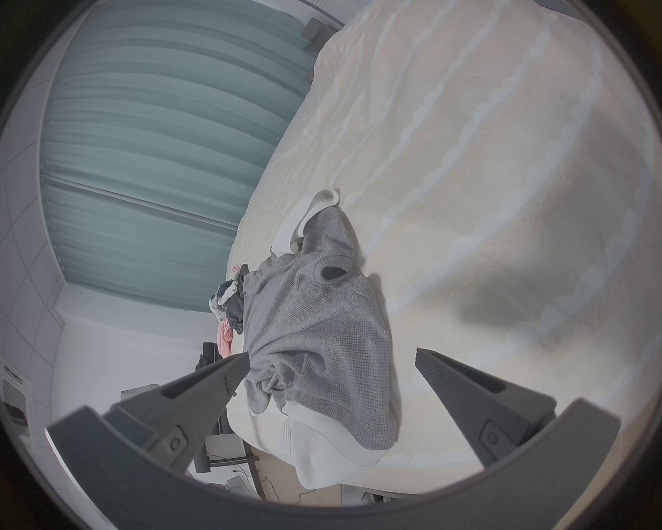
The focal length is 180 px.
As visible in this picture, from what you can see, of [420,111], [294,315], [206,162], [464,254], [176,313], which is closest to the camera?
[464,254]

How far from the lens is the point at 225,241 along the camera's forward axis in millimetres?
1633

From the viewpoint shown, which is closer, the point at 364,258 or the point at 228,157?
the point at 364,258

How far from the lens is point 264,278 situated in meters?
0.42

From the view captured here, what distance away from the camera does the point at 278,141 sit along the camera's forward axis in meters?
1.17

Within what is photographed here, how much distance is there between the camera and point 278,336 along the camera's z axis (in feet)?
0.95

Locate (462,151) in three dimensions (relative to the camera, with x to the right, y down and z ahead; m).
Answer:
(0.123, -0.106, 0.124)

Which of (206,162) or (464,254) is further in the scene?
(206,162)

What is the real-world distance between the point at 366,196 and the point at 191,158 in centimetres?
153.6

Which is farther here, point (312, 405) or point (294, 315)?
point (294, 315)

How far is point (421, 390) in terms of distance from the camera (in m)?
0.12

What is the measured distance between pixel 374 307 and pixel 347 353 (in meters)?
0.06

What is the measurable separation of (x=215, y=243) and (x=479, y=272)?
6.514 ft

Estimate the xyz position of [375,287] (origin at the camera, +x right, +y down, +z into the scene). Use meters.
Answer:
(0.050, 0.023, 0.188)

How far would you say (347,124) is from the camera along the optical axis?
278 mm

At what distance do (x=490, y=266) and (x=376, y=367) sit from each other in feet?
0.43

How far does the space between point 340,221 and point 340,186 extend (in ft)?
0.25

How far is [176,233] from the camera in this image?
1364 millimetres

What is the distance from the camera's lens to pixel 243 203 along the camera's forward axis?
4.716ft

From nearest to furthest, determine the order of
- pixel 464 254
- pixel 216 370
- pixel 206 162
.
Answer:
1. pixel 216 370
2. pixel 464 254
3. pixel 206 162

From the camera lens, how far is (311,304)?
0.23 metres

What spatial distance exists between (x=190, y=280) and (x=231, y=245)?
0.79 meters

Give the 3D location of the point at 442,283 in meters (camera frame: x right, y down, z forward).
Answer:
(0.093, 0.014, 0.132)
